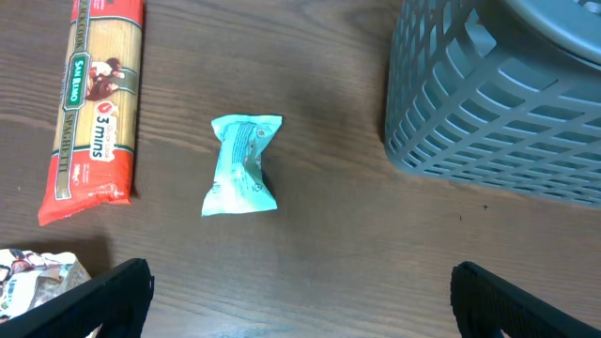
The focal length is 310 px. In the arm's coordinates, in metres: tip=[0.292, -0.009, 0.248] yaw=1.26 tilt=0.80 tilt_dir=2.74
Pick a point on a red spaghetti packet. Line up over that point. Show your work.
Red spaghetti packet: at (95, 136)
Spot straight below the gripper: (277, 277)
Offset right in the picture ≈ -0.210 m
Offset up in the picture ≈ 0.144 m
Picture right, in the arm's axes = (cos(yaw), sin(yaw)) = (cos(1.26), sin(1.26)) = (0.306, 0.952)
Picture up, in the arm's axes = (-sin(yaw), cos(yaw)) = (-0.952, 0.306)
Move = offset right * picture right + offset up * picture up = -0.210 * (0.306, 0.952) + 0.144 * (-0.952, 0.306) = (-0.201, -0.156) m
Goal = tip + move = (0.292, -0.009) + (-0.201, -0.156) = (0.091, -0.165) m
Length of the move = sqrt((-0.201)^2 + (-0.156)^2) = 0.254 m
Lined up already (within 0.02 m)? 0.254 >= 0.02, so no
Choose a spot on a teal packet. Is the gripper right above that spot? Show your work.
Teal packet: at (238, 195)
Spot straight below the gripper: (277, 277)
Offset right in the picture ≈ -0.046 m
Offset up in the picture ≈ 0.081 m
Picture right, in the arm's axes = (cos(yaw), sin(yaw)) = (cos(1.26), sin(1.26)) = (0.306, 0.952)
Picture up, in the arm's axes = (-sin(yaw), cos(yaw)) = (-0.952, 0.306)
Move = offset right * picture right + offset up * picture up = -0.046 * (0.306, 0.952) + 0.081 * (-0.952, 0.306) = (-0.091, -0.019) m
Goal = tip + move = (0.292, -0.009) + (-0.091, -0.019) = (0.201, -0.028) m
Length of the move = sqrt((-0.091)^2 + (-0.019)^2) = 0.093 m
Lined up (within 0.02 m)? 0.093 >= 0.02, so no
